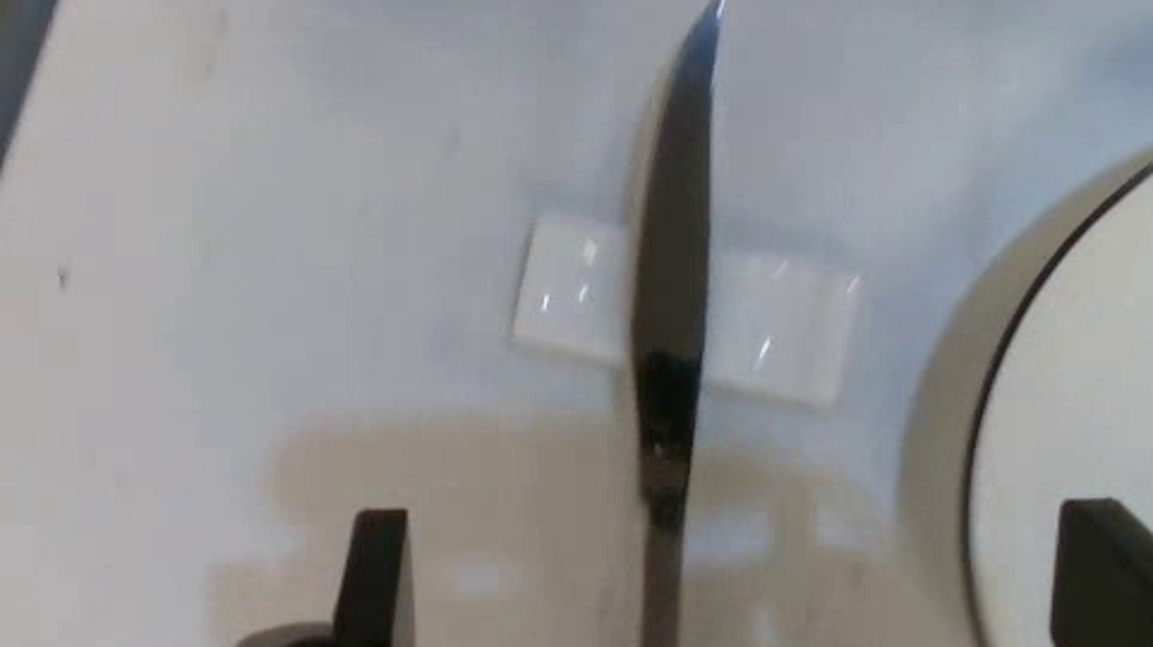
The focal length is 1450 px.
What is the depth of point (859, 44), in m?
0.33
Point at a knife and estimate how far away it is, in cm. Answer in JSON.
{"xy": [677, 209], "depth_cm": 32.6}
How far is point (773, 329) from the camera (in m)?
0.31
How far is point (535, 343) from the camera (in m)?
0.34
